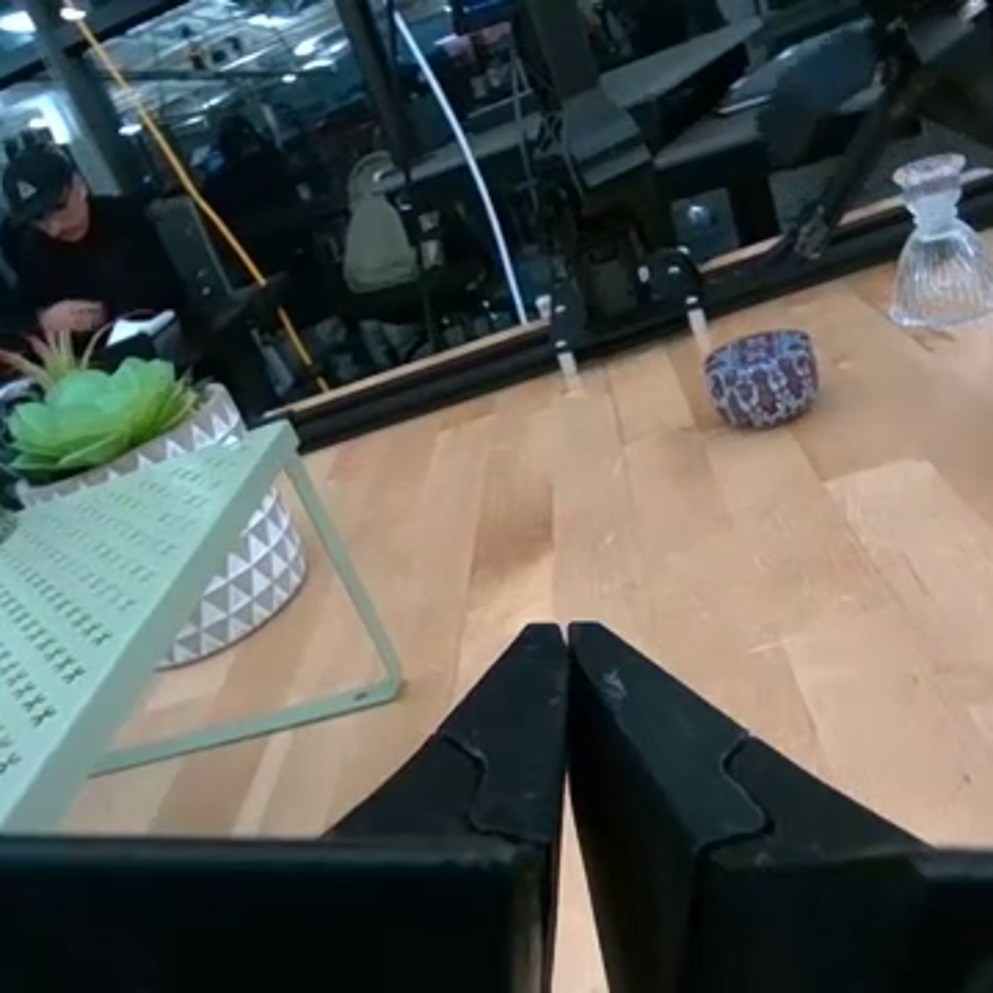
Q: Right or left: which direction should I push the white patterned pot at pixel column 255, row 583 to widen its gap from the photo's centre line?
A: Left.
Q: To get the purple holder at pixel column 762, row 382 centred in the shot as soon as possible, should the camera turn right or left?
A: Right.
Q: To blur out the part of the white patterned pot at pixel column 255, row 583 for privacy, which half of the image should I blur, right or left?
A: Left.
